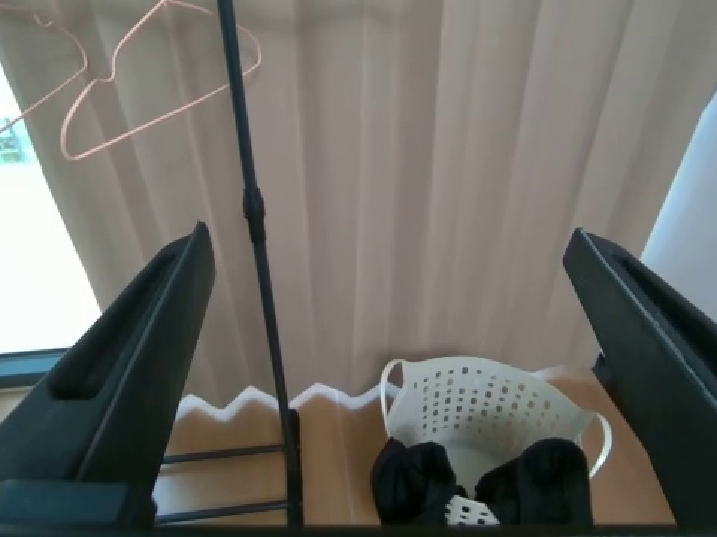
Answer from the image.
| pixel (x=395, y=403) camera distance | 104.0 centimetres |
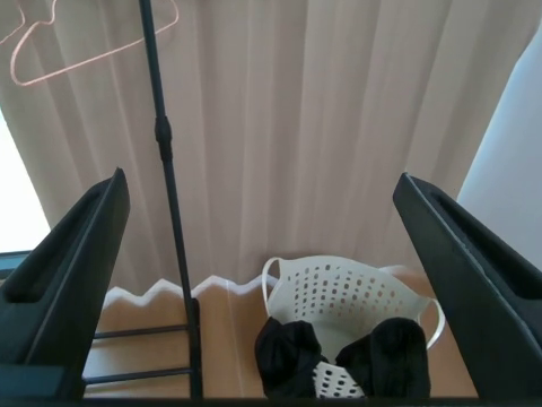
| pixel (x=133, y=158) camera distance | 102.3 centimetres |
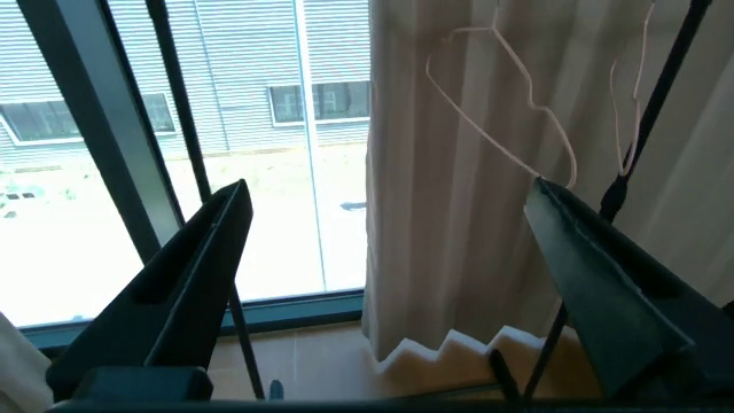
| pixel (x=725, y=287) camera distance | 114.5 centimetres |
